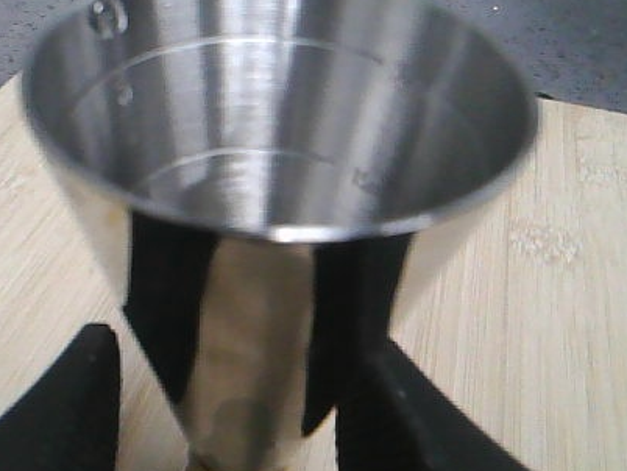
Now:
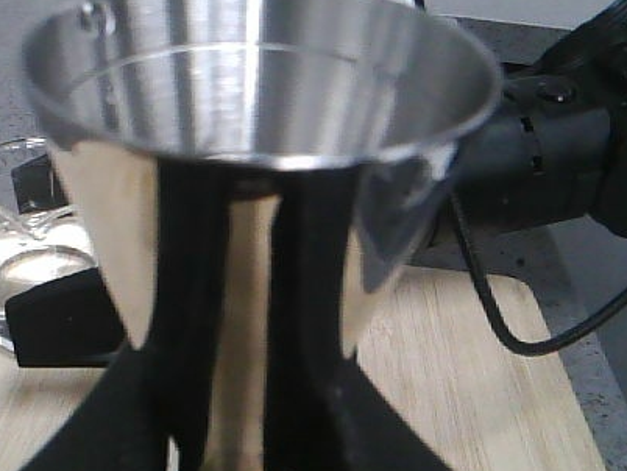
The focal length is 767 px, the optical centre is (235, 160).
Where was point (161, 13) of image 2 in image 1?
moved
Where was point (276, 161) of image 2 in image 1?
moved
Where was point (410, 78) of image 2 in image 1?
moved
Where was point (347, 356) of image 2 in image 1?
on the gripper
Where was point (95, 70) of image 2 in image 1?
moved
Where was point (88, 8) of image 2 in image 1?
moved
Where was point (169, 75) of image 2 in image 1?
moved
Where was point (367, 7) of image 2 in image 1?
moved
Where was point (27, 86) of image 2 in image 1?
moved
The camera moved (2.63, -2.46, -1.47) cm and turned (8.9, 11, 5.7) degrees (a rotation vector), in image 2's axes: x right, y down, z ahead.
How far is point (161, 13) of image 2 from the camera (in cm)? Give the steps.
In image 1: it moved, so can't triangulate
Estimated depth ≈ 9.9 cm
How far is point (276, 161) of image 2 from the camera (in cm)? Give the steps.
In image 1: it moved, so can't triangulate
Estimated depth ≈ 6.1 cm
